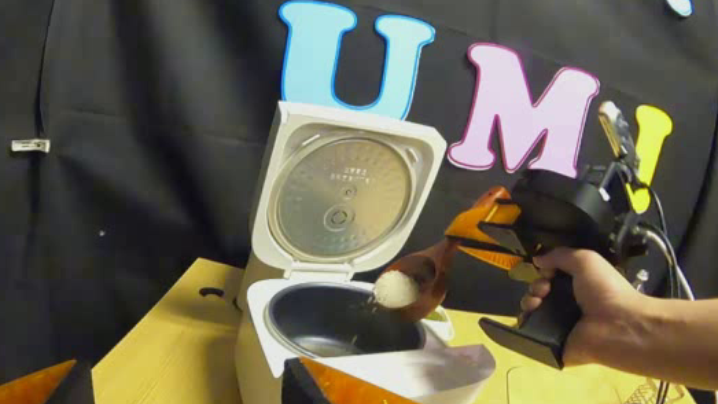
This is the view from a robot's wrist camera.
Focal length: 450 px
Query: how far is it pixel 186,120 to pixel 29,293
Use cm. No need to be exact. Just the number.
Result: 62
Query: If I'm looking through this camera, how far away is pixel 284,139 (cm)? No need to be exact. Just the number.
Result: 50
Query: How distant is pixel 55,114 from pixel 284,139 (cm)? No need to be exact. Just the number.
Result: 62
Query: what depth is pixel 98,274 at
Use cm. No need to be exact. Just the number.
Result: 93
Query: How much distance lies between pixel 460,270 and pixel 214,199, point to point (cm)? No need to be exact. Just the number.
Result: 60
Query: At what distance from the camera does pixel 55,114 appear (cm)? No need to be exact. Just the number.
Result: 76
